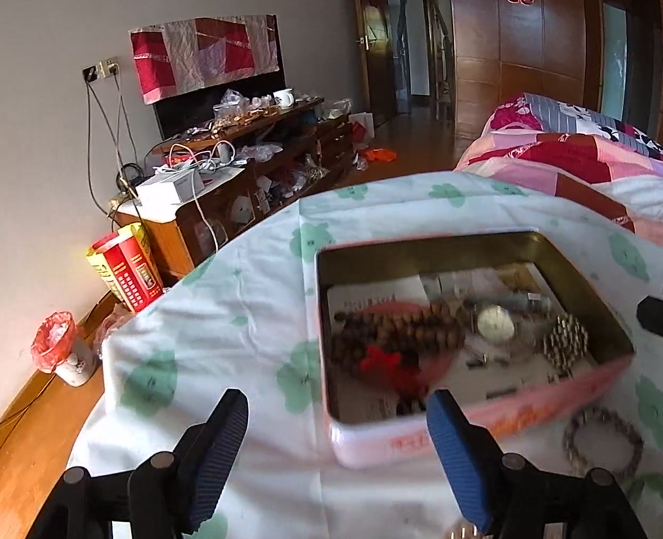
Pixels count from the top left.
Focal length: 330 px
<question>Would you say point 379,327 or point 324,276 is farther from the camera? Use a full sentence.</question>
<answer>Comparing how far point 379,327 and point 324,276 are from the camera, the farther is point 324,276.</answer>
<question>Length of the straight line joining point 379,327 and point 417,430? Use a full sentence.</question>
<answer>distance from point 379,327 to point 417,430 is roughly 7.4 centimeters</answer>
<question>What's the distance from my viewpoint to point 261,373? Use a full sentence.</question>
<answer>In this image, the depth of point 261,373 is roughly 20.9 centimeters.</answer>
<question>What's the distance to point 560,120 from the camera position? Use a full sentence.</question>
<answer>The z-distance from the camera to point 560,120 is 94.3 centimeters.</answer>
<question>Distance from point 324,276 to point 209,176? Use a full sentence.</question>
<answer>The 3D distance between point 209,176 and point 324,276 comes to 107.4 centimeters.</answer>
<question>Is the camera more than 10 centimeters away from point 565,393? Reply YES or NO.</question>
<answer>YES.</answer>
